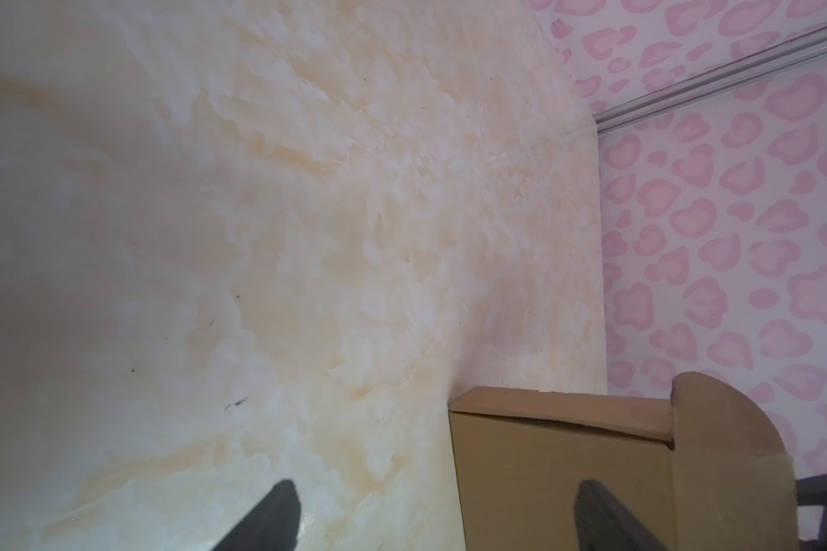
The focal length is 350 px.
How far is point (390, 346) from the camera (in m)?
0.243
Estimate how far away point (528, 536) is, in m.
0.257
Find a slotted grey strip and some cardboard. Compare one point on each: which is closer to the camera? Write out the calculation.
Slotted grey strip: at (768, 63), depth ≈ 59.8 cm
Cardboard: at (691, 460), depth ≈ 18.7 cm
Compare the depths: 18.7 < 59.8
Closer: cardboard
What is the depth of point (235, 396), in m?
0.165
